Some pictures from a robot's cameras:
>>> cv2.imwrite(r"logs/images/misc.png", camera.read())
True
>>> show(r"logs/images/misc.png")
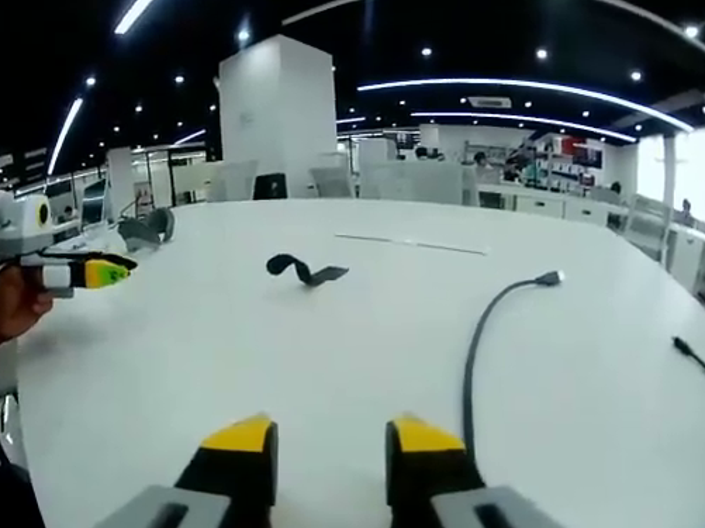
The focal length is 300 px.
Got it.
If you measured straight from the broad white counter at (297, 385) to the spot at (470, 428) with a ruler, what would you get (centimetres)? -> 11.4 cm.
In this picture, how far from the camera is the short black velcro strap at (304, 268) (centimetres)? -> 33.2 cm.
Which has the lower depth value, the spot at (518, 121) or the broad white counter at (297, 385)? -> The broad white counter at (297, 385).
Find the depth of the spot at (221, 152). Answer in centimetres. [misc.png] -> 317.0 cm.
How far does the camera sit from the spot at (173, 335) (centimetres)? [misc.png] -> 23.6 cm.
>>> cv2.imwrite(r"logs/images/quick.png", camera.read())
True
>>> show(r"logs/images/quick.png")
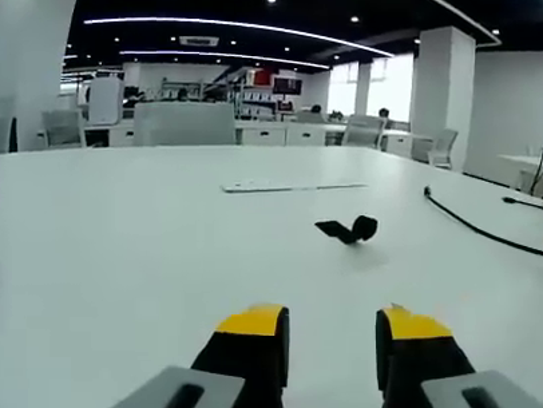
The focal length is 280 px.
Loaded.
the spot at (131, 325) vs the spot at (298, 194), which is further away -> The spot at (298, 194).
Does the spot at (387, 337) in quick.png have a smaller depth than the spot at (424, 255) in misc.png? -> Yep.
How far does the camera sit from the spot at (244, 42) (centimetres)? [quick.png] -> 569.5 cm.
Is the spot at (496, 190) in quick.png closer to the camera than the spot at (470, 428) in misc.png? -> Nope.
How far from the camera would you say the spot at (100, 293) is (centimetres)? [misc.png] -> 33.2 cm.
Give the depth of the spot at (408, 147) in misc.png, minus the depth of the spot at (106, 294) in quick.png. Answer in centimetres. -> 503.9 cm.
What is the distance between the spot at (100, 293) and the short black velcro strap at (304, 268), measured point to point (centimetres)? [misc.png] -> 33.5 cm.
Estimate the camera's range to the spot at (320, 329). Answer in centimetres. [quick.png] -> 19.0 cm.
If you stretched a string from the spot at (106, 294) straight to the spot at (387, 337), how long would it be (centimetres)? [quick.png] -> 22.3 cm.
